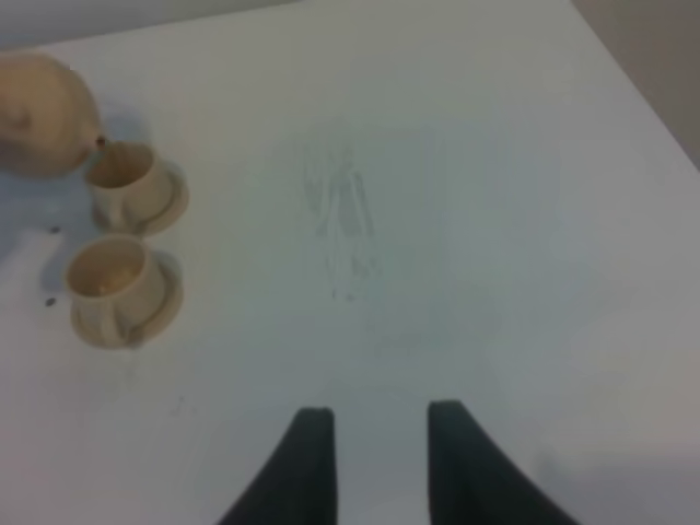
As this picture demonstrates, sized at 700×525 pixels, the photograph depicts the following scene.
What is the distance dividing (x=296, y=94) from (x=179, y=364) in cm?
27.8

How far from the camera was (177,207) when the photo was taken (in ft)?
1.67

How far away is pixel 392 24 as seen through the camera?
0.65 meters

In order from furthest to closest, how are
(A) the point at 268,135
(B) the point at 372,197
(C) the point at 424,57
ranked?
1. (C) the point at 424,57
2. (A) the point at 268,135
3. (B) the point at 372,197

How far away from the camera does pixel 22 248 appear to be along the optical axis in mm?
497

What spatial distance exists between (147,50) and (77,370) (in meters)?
0.36

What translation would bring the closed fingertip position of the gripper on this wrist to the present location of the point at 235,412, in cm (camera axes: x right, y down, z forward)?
(-7.1, 5.8, 27.4)

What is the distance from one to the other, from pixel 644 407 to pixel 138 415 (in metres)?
0.29

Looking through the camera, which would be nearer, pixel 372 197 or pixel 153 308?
pixel 153 308

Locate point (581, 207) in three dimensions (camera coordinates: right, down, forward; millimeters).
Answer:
(162, -40, 475)

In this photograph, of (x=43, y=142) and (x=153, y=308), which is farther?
(x=153, y=308)

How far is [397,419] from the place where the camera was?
0.38m

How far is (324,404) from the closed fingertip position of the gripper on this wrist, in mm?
278

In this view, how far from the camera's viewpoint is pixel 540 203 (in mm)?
480

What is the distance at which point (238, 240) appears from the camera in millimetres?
484

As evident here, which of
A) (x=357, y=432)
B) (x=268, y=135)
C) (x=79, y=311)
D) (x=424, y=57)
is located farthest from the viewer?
(x=424, y=57)

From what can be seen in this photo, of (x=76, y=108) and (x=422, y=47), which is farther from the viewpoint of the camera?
(x=422, y=47)

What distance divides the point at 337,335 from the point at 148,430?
1.042 feet

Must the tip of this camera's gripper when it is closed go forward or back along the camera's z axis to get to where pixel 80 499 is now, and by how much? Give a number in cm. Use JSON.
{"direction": "back", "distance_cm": 3.3}

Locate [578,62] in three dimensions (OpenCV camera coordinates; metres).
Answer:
(0.195, -0.174, 0.582)

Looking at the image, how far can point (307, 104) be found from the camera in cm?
57.8

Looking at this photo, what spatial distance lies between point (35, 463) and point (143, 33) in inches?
17.70

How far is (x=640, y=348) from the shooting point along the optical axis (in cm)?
39.9

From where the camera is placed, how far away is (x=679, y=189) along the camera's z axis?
18.79 inches

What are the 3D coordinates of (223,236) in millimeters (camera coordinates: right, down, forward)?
(-94, -20, 487)

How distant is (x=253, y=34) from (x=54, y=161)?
1.006 feet

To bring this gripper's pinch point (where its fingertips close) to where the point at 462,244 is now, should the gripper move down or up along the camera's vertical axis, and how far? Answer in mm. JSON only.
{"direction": "up", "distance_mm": 43}
